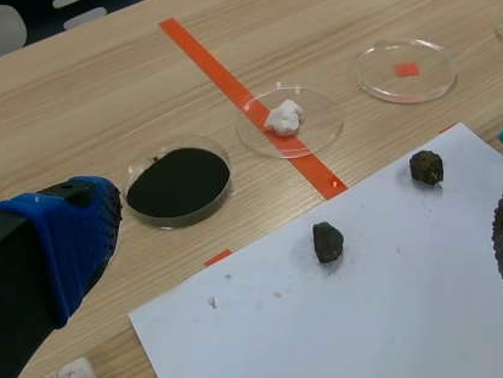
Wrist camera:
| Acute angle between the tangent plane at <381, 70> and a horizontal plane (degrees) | 0 |
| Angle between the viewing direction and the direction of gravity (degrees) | 41 |
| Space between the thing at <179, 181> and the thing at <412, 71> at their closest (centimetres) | 14.5 |
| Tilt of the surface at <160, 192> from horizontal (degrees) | 3 |
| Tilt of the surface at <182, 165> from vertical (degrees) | 87 |
